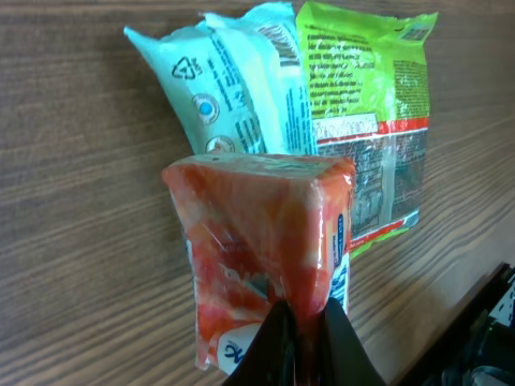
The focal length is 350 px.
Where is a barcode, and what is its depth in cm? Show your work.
Position in the image: (276, 32)
Edge pixels: (268, 25), (295, 66)
Apparent span = √((295 - 268)² + (66 - 25)²) = 49 px
Actual span ≈ 2.3 cm
Distance from the camera = focal length × actual span / apparent span = 350 × 2.3 / 49 = 16.4 cm
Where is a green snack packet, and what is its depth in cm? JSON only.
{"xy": [362, 47], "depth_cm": 20.3}
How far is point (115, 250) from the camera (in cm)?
15.8
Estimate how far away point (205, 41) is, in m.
0.146
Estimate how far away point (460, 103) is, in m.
0.349
